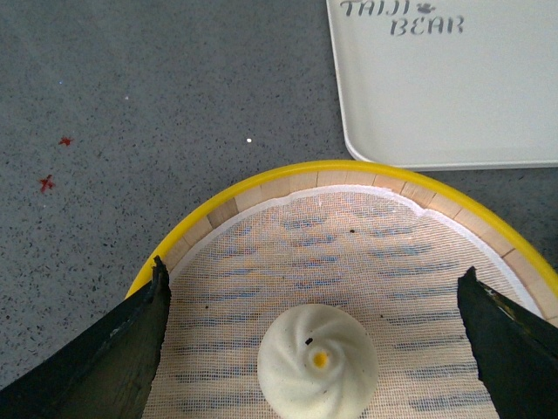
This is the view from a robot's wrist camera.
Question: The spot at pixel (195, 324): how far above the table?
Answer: 2.7cm

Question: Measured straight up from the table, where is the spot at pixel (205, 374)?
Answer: 2.8cm

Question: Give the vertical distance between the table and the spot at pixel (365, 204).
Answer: 3.1cm

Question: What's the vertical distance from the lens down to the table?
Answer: 22.5cm

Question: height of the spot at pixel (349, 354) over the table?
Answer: 5.5cm

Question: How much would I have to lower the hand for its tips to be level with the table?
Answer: 12.6cm

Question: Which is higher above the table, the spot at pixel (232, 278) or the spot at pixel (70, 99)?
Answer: The spot at pixel (232, 278)

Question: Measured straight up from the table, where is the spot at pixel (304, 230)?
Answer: 2.4cm

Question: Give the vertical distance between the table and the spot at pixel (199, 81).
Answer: 0.0cm

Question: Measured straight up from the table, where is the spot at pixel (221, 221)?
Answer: 4.2cm

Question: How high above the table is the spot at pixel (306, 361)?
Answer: 5.9cm

